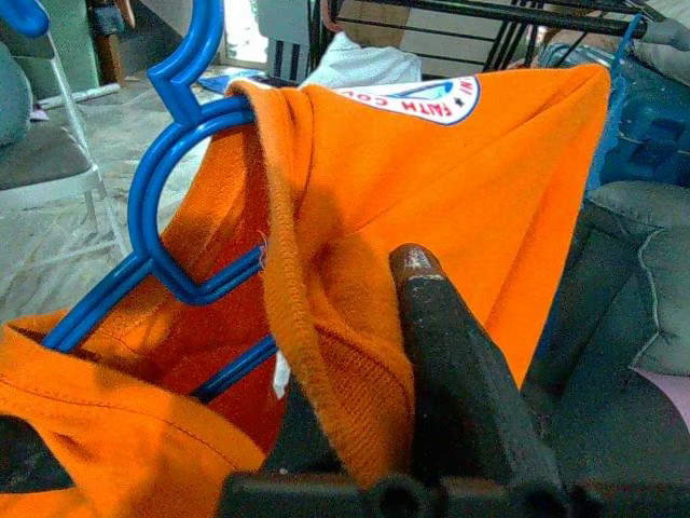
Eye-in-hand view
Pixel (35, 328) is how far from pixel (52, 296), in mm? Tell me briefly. Taking depth into account, pixel (52, 296) and pixel (35, 328) are 1182 mm apart.
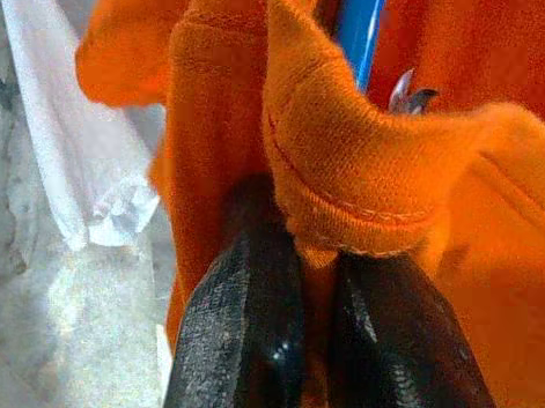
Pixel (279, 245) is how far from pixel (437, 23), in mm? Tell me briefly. Taking depth into account, pixel (437, 23) and pixel (279, 245) are 78 mm apart.
